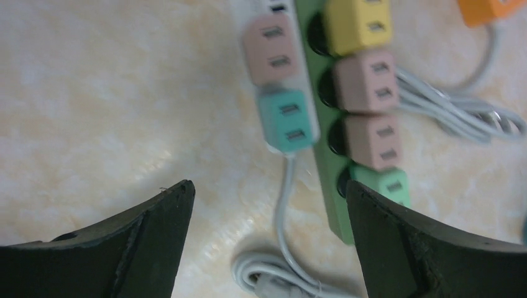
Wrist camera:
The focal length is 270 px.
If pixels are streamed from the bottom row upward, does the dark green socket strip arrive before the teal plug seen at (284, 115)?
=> Yes.
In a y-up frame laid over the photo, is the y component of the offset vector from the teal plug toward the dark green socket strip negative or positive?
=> Negative.
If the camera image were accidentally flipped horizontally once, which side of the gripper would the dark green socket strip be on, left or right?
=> Left.
